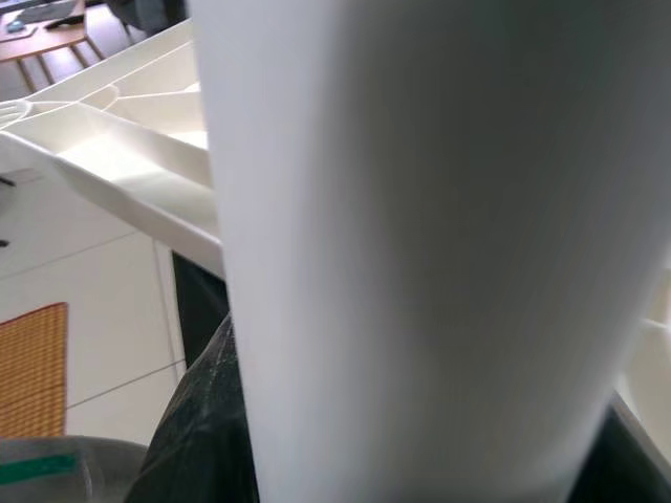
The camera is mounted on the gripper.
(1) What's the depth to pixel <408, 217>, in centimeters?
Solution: 4.5 cm
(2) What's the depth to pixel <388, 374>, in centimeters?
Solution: 5.0 cm
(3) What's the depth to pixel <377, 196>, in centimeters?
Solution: 4.5 cm
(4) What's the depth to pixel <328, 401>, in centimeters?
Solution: 5.3 cm
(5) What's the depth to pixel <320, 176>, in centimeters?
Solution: 4.7 cm
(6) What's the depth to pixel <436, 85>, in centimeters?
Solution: 4.1 cm
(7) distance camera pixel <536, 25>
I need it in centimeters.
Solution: 4.0 cm
